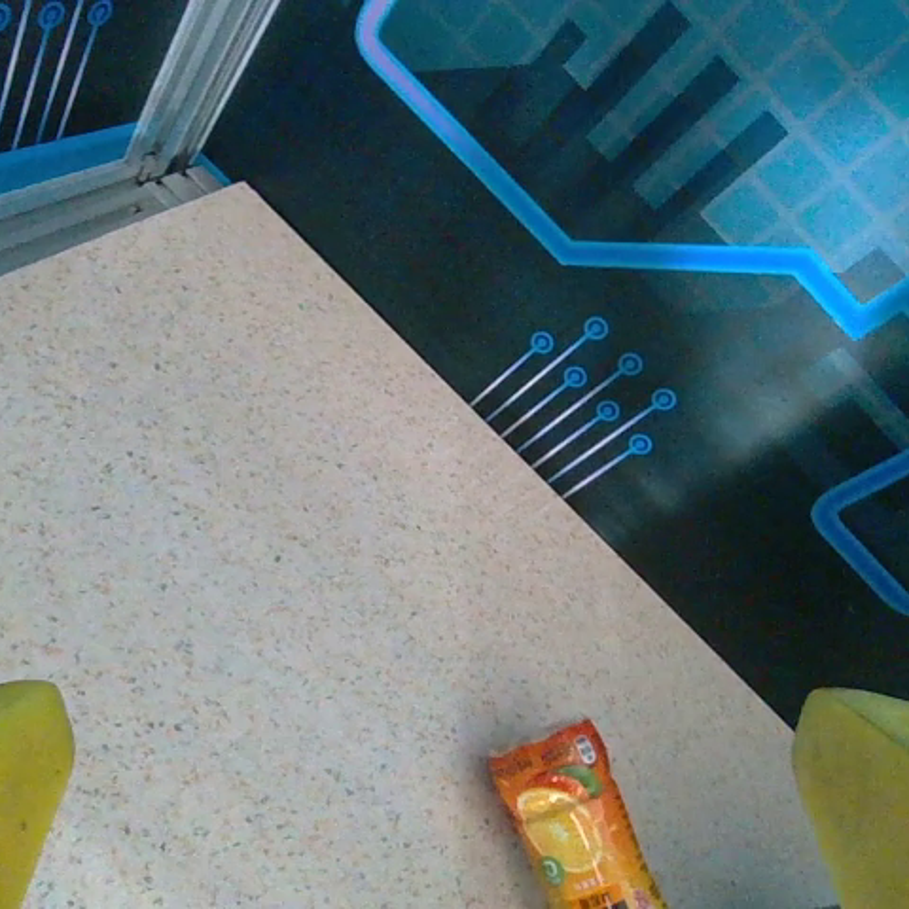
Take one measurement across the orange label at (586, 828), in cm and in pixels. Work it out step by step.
True span ~ 5.8 cm
Opposite edges: (527, 851), (628, 813)
Apparent span = sqrt((628 - 527)**2 + (851 - 813)**2) = 108 px
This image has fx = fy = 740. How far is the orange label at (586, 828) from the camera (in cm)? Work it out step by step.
Distance from the camera = focal length * true span / apparent span = 740 * 5.8 / 108 = 39.7 cm
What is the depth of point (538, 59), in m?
0.466
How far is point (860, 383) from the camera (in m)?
0.488
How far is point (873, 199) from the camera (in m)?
0.435
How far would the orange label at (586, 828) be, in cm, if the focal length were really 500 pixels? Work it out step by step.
Distance from the camera = focal length * true span / apparent span = 500 * 5.8 / 108 = 26.9 cm
